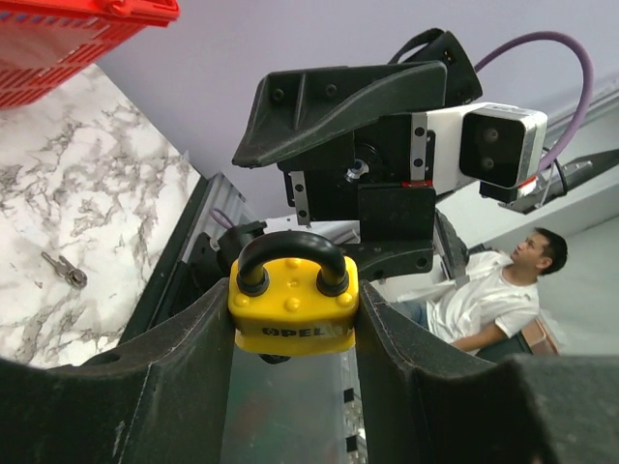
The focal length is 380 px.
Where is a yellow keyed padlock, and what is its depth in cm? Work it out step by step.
Position in the image: (293, 295)
Endpoints: (228, 293), (358, 293)
Span in pixels = 358 - 228 = 130 px
Real span ~ 4.3 cm
Distance = focal length * real span / span in pixels = 380 * 4.3 / 130 = 12.6 cm
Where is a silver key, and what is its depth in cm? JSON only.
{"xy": [75, 277], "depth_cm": 43.9}
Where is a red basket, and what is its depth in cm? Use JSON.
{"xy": [52, 38], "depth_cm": 34.2}
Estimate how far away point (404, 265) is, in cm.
25.4
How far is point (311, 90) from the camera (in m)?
0.21
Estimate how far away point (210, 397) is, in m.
0.10
